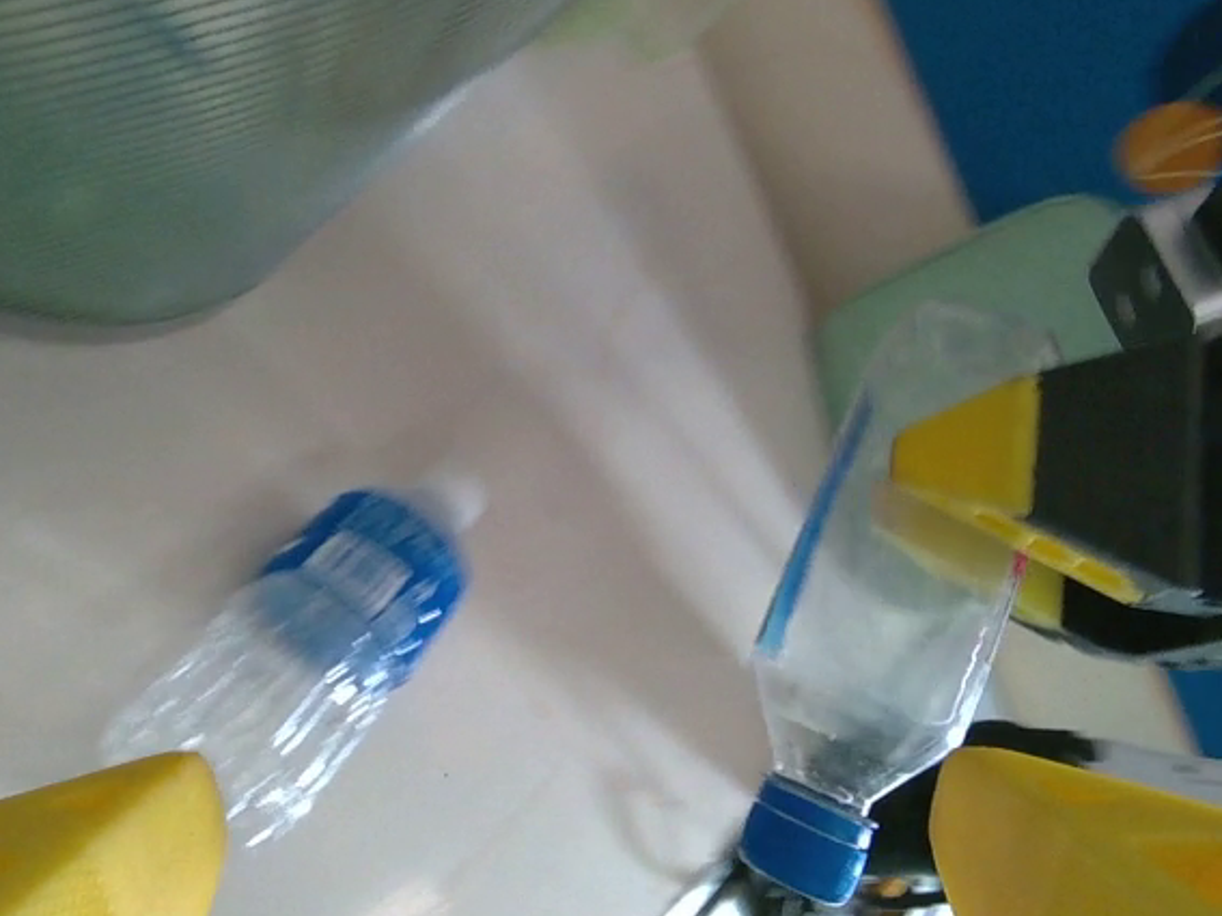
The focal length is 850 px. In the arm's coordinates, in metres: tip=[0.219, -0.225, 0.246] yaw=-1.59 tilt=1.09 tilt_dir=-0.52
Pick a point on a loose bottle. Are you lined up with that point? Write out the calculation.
Loose bottle: pixel (313, 656)
Where the gripper would land if lowered straight down: (46, 850)
Error right in the image ≈ 0.055 m
Error up in the image ≈ 0.058 m
Image right, in the arm's axes = (cos(yaw), sin(yaw)) = (cos(-1.59), sin(-1.59)) = (-0.019, -1.000)
Image up, in the arm's axes = (-sin(yaw), cos(yaw)) = (1.000, -0.019)
Move = error right × image right + error up × image up = 0.055 × (-0.019, -1.000) + 0.058 × (1.000, -0.019) = (0.057, -0.056) m
Target = tip + move = (0.219, -0.225) + (0.057, -0.056) = (0.276, -0.281) m
Length of the move = √(0.057² + (-0.056)²) = 0.080 m
Lined up (within 0.02 m)? 0.080 ≥ 0.02, so no
